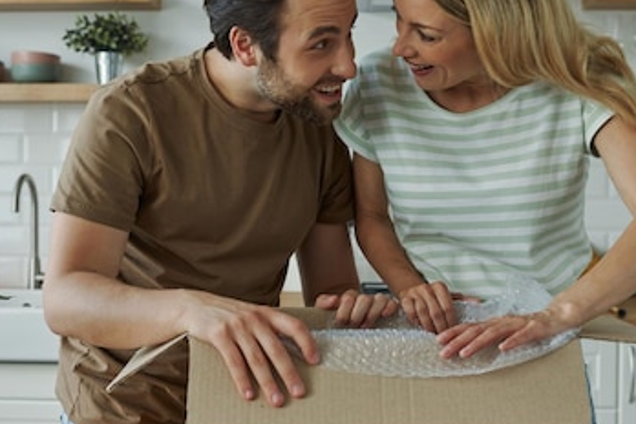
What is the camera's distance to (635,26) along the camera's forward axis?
3613mm

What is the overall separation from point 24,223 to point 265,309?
2.69m

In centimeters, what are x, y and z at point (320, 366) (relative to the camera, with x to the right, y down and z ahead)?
(0, 16, 120)

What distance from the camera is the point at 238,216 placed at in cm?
171

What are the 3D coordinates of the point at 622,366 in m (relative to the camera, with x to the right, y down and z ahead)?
(0.83, 0.42, 3.14)

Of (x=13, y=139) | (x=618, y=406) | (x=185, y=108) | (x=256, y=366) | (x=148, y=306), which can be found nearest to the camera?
(x=256, y=366)

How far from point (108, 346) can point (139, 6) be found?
237 centimetres

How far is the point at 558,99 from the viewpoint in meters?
1.69

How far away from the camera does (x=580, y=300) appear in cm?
142

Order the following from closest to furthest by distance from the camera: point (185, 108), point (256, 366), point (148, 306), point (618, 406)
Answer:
point (256, 366), point (148, 306), point (185, 108), point (618, 406)

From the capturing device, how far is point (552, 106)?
169cm

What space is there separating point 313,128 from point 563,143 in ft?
1.25

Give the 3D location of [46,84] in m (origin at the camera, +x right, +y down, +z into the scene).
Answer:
(-0.86, -0.40, 3.58)

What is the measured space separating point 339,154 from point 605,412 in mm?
1636

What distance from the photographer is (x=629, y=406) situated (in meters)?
3.14

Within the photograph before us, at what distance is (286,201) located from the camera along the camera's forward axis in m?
1.73

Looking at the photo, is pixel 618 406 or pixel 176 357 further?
pixel 618 406

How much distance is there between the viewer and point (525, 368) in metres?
1.23

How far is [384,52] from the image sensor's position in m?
1.81

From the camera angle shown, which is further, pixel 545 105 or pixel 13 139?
pixel 13 139

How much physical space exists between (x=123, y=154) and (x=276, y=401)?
56 cm

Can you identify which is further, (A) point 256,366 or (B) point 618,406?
(B) point 618,406

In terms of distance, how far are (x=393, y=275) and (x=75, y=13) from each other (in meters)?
2.38
